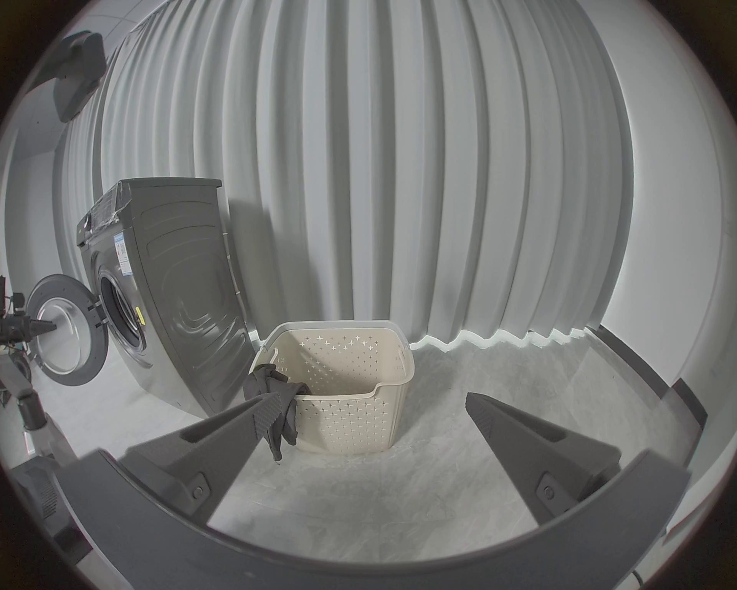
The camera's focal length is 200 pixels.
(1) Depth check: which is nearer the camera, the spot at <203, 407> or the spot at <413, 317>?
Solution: the spot at <203, 407>
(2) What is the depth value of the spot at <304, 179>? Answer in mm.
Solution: 785 mm
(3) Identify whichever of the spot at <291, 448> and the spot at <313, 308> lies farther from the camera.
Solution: the spot at <313, 308>
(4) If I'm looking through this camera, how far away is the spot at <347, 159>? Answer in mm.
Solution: 722 mm
